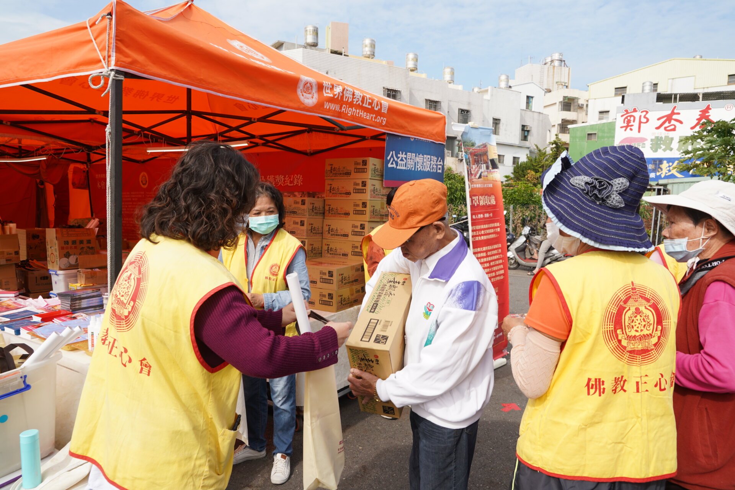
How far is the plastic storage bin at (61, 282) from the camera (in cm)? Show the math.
Edge pixels: (51, 281), (77, 281)
Actual size ≈ 23.4 cm
Apparent size = 77 − 51 = 26 px
Focal length ≈ 430 px
Distance from the camera = focal length × actual size ÷ apparent size = 430 × 23.4 ÷ 26 = 387.0 cm
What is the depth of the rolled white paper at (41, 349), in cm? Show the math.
Edge pixels: (58, 333), (25, 366)
Actual size ≈ 19.6 cm
Apparent size = √((58 − 25)² + (366 − 333)²) = 47 px
Distance from the camera = focal length × actual size ÷ apparent size = 430 × 19.6 ÷ 47 = 179.3 cm
